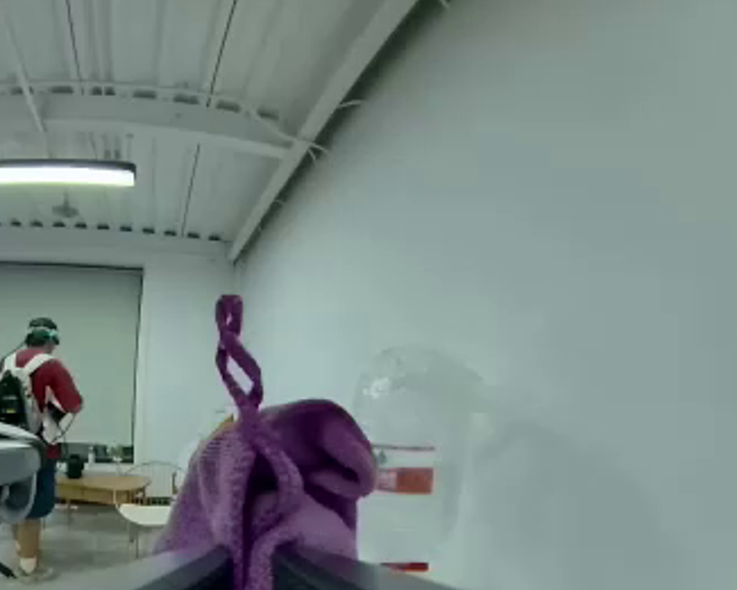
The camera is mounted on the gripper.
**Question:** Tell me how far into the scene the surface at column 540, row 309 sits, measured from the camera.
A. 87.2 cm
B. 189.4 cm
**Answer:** A

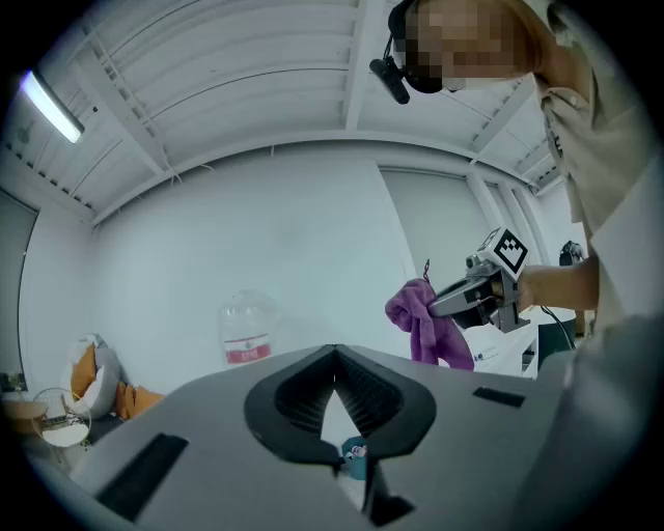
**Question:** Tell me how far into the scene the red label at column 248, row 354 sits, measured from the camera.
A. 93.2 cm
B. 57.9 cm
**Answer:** B

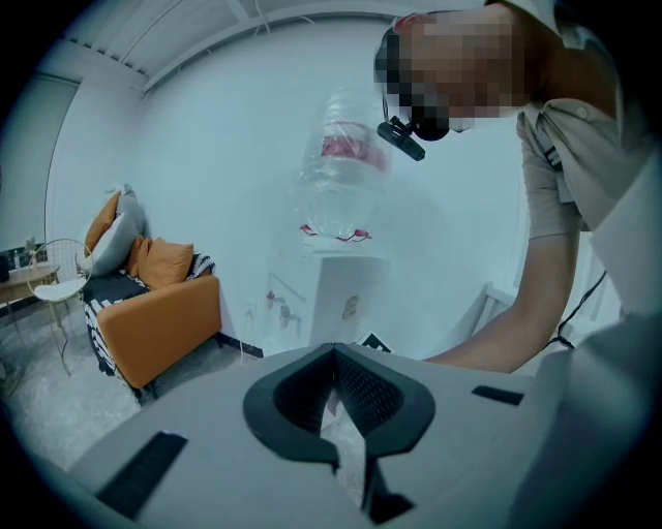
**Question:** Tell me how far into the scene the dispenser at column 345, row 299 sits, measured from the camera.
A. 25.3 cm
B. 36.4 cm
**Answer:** B

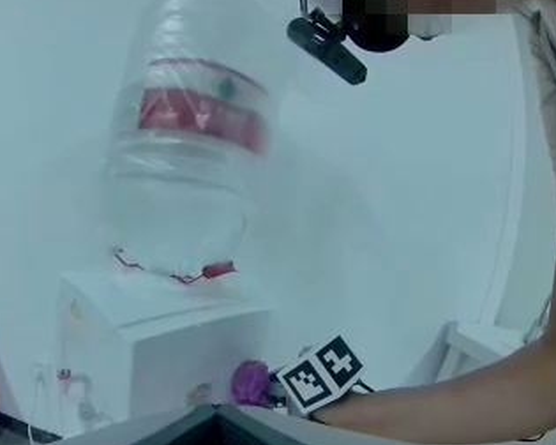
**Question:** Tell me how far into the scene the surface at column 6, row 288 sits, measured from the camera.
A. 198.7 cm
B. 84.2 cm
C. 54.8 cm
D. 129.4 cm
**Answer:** C

